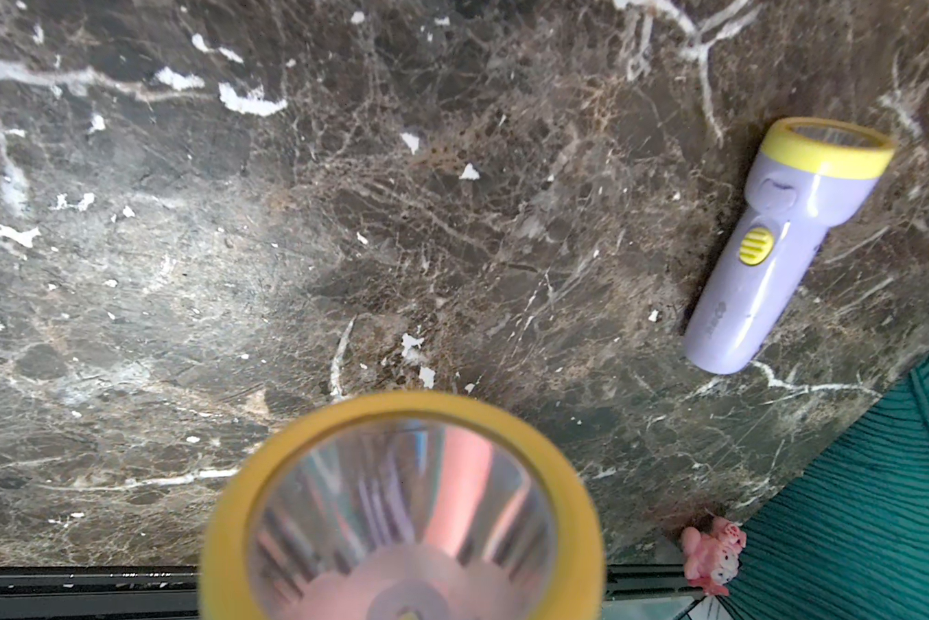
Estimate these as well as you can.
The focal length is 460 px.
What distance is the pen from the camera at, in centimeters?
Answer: No pen in view
